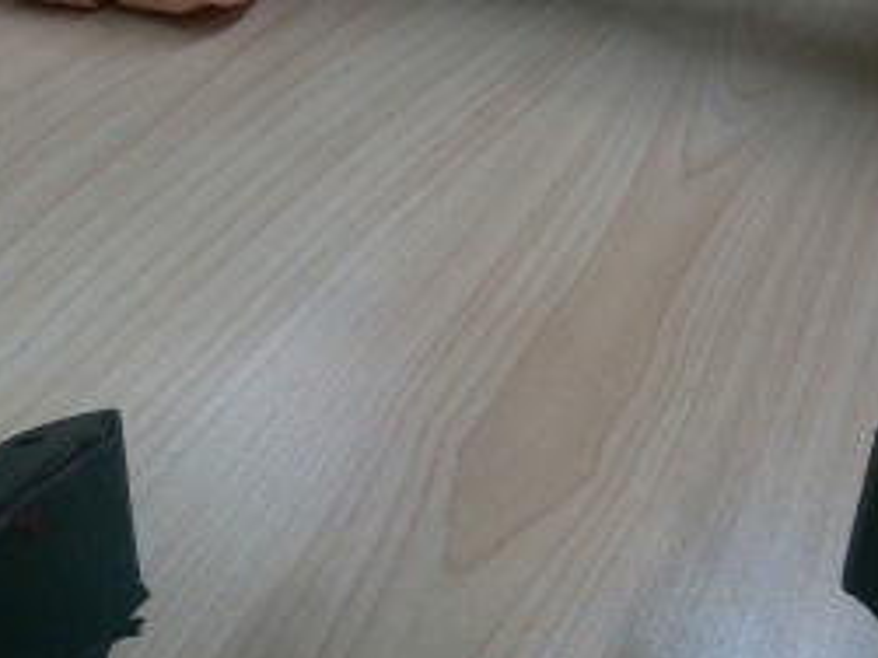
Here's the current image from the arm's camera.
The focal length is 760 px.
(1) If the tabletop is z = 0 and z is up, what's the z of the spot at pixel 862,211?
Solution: 0.0 inches.
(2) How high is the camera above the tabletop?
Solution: 4.4 inches.
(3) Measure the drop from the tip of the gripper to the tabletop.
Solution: 0.7 inches.
